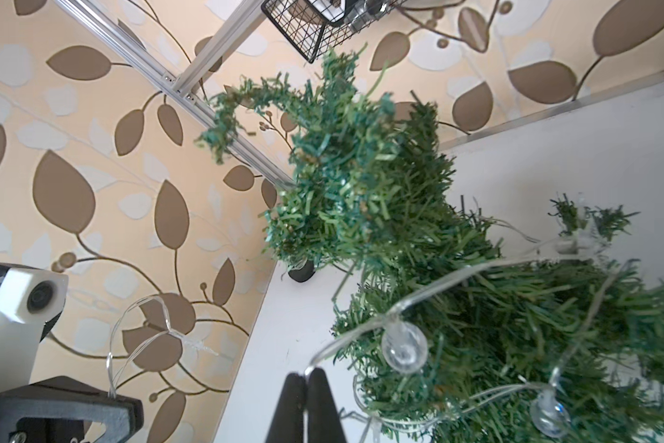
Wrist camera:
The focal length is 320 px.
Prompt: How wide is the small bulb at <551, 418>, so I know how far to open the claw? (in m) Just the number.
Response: 0.017

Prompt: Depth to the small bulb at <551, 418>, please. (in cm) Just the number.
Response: 15.8

